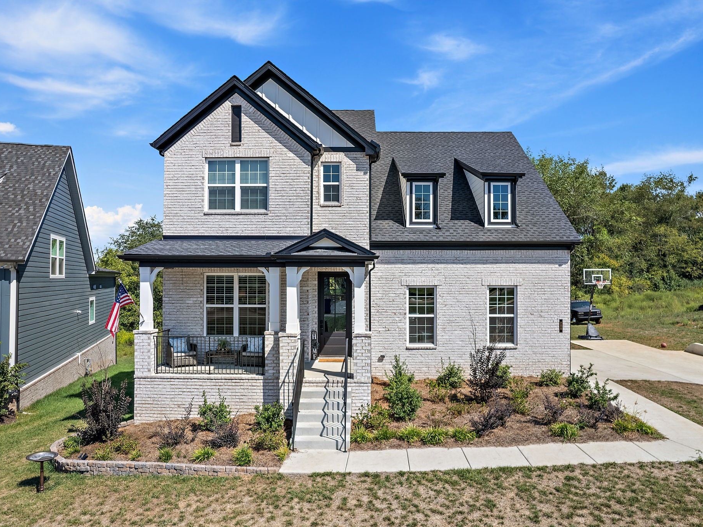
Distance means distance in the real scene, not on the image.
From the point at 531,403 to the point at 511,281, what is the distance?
436cm

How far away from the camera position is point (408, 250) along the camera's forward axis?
15092mm

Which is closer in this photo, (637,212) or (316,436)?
(316,436)

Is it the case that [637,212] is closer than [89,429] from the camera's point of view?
No

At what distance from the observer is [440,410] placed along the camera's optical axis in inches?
465

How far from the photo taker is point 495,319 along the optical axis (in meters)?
15.2

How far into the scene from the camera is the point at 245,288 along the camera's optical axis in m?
14.1

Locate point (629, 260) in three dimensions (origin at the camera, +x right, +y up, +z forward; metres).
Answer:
(27.46, 0.33, 43.51)

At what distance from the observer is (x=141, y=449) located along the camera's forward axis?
10274 mm

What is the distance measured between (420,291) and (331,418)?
5804 millimetres

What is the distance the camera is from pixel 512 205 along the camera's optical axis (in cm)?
1547

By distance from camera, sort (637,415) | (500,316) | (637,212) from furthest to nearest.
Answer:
(637,212) > (500,316) > (637,415)

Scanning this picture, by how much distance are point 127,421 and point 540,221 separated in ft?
47.0

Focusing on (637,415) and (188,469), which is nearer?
(188,469)

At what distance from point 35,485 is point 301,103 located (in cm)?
1183

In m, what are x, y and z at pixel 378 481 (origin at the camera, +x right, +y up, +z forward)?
(0.52, -4.12, 8.50)

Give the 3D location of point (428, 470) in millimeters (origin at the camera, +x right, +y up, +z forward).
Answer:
(1517, -4100, 8845)

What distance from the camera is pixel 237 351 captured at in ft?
44.3

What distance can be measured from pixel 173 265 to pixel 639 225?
50.5 meters

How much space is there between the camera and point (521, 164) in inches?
668

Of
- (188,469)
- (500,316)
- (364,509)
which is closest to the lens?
(364,509)

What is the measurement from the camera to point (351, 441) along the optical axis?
407 inches

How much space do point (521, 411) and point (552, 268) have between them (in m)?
5.61
